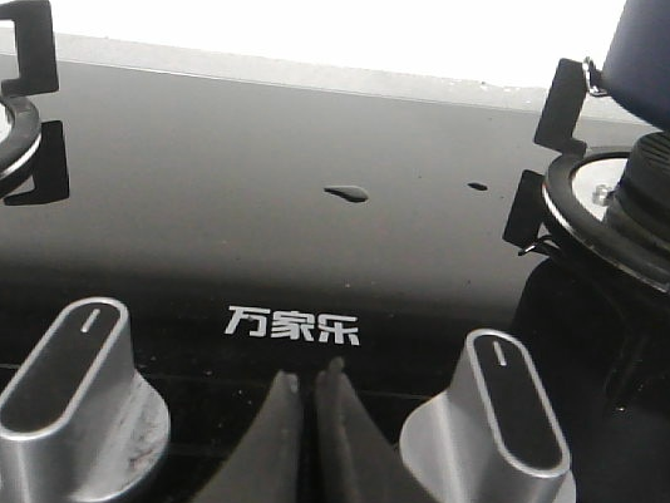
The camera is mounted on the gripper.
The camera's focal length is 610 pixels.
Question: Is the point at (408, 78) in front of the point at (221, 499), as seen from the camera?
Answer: No

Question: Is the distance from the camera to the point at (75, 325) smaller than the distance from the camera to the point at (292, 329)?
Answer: Yes

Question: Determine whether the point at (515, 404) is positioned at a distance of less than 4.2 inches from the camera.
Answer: No

